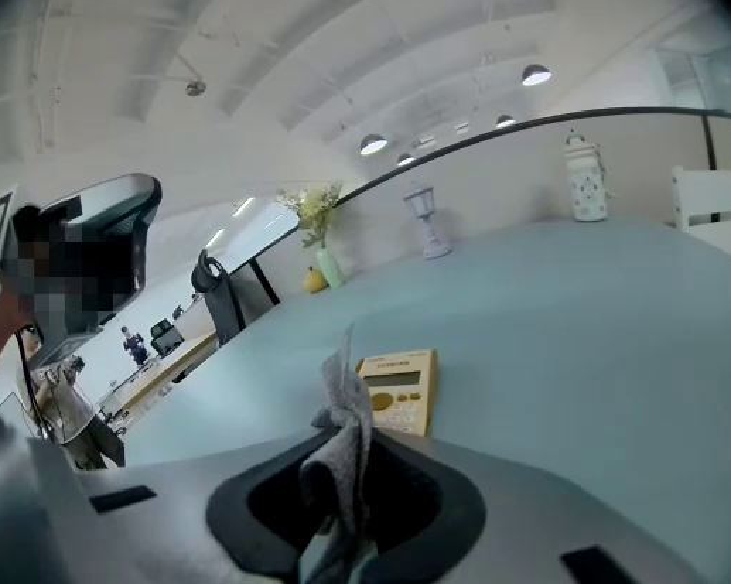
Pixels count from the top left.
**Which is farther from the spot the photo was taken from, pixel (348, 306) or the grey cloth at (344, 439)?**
pixel (348, 306)

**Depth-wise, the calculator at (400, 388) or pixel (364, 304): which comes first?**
the calculator at (400, 388)

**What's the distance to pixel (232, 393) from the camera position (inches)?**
11.3in

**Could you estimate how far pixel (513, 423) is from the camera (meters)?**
0.104m

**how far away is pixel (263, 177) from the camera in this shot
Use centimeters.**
319.7cm

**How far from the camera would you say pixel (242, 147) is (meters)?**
2.882m

